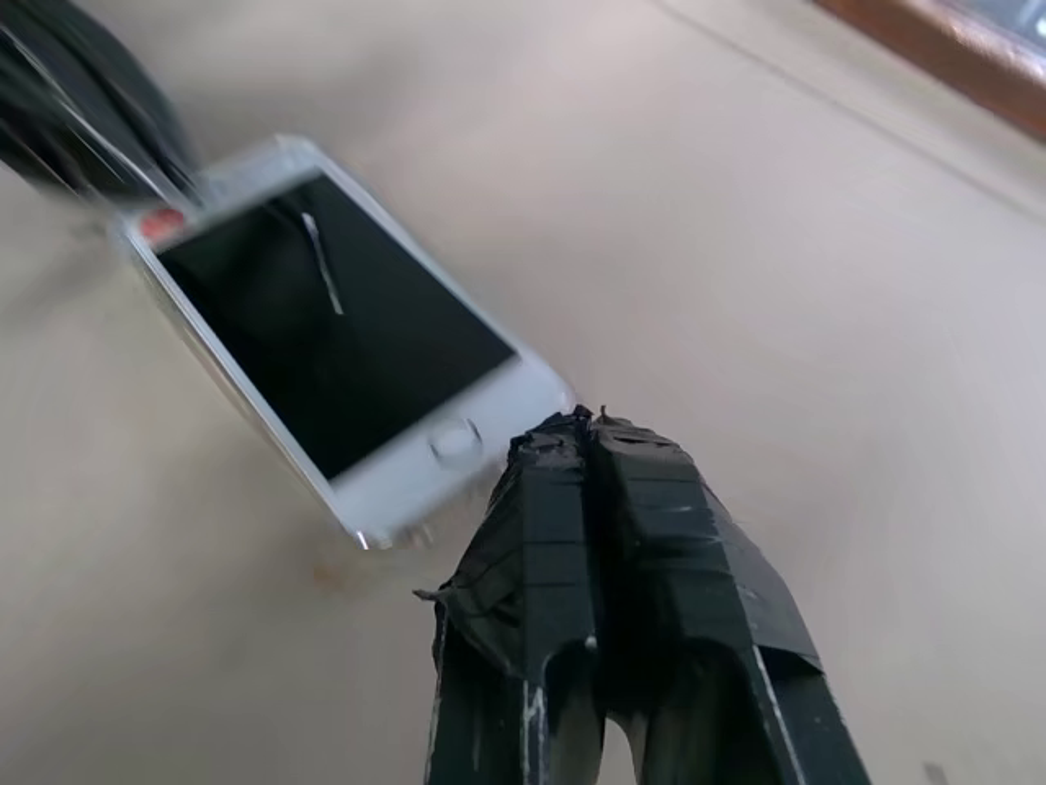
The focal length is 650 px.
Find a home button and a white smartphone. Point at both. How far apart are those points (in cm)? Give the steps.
Home button: at (455, 440), depth ~ 12.9 cm
White smartphone: at (412, 408), depth ~ 13.3 cm
Offset in the image plane ~ 1.1 cm
Depth offset = 13.3 - 12.9 = 0.4 cm
Straight-line distance = sqrt(offset in the image plane**2 + depth offset**2) = sqrt(1.1**2 + 0.4**2) = 1.2 cm
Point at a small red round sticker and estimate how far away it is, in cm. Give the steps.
Position in the image: (165, 221)
Edge pixels: (142, 234), (182, 214)
Span in the image = sqrt((182 - 142)**2 + (234 - 214)**2) = 45 px
Real span ~ 1.0 cm
Distance from the camera = focal length * real span / span in the image = 650 * 1.0 / 45 = 14.4 cm
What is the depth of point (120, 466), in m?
0.131
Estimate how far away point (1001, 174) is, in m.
0.181
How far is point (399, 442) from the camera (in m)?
0.128
